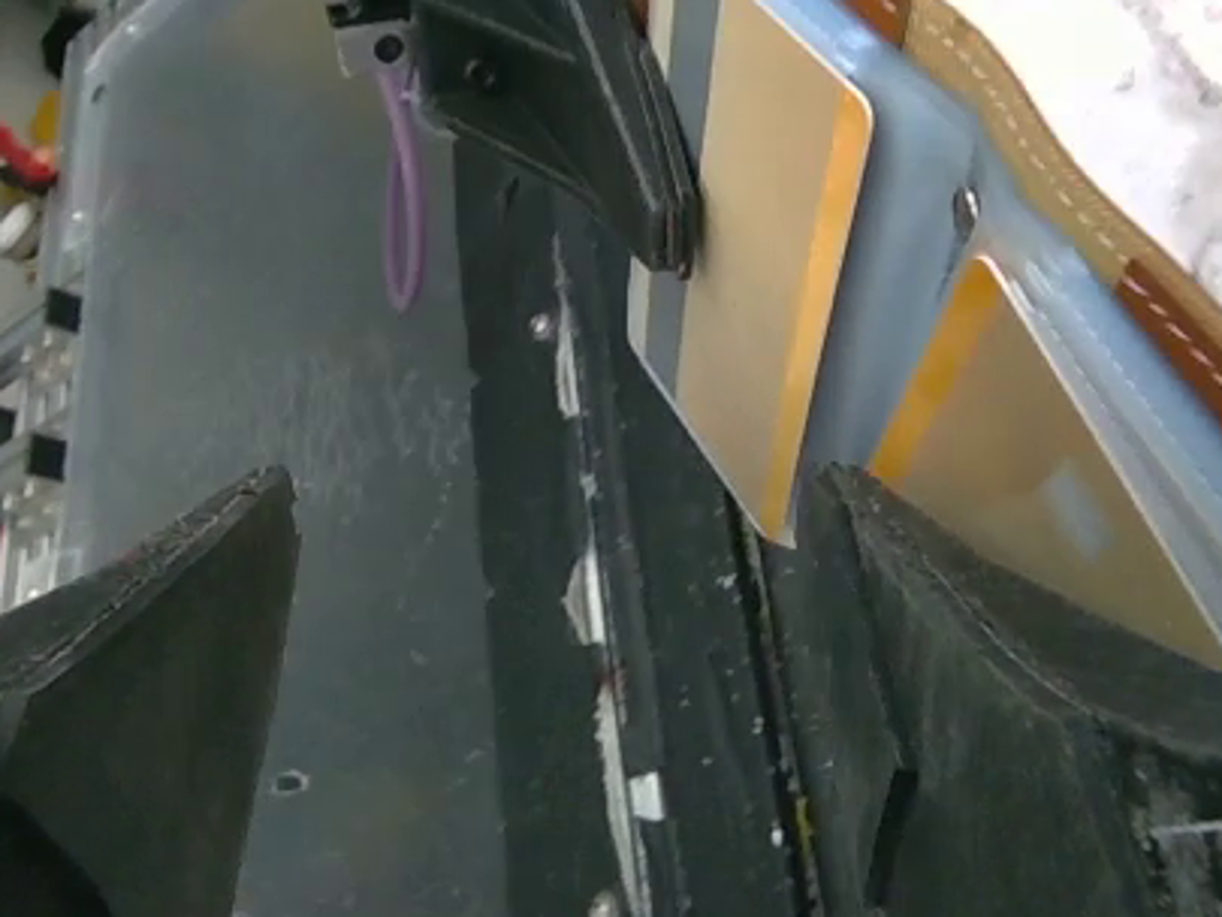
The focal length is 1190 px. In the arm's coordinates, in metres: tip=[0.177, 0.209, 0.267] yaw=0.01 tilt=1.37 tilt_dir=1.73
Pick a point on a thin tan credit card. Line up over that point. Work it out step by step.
Thin tan credit card: pixel (728, 339)
Spot straight below the gripper: (1142, 711)
Error right in the picture ≈ 0.002 m
Error up in the picture ≈ 0.035 m
Picture right, in the arm's axes = (cos(yaw), sin(yaw)) = (cos(0.01), sin(0.01)) = (1.000, 0.010)
Picture up, in the arm's axes = (-sin(yaw), cos(yaw)) = (-0.010, 1.000)
Move = error right × picture right + error up × picture up = 0.002 × (1.000, 0.010) + 0.035 × (-0.010, 1.000) = (0.002, 0.035) m
Goal = tip + move = (0.177, 0.209) + (0.002, 0.035) = (0.179, 0.244) m
Distance to move = √(0.002² + 0.035²) = 0.035 m
Lined up before the move (within 0.02 m)? 0.035 ≥ 0.02, so no
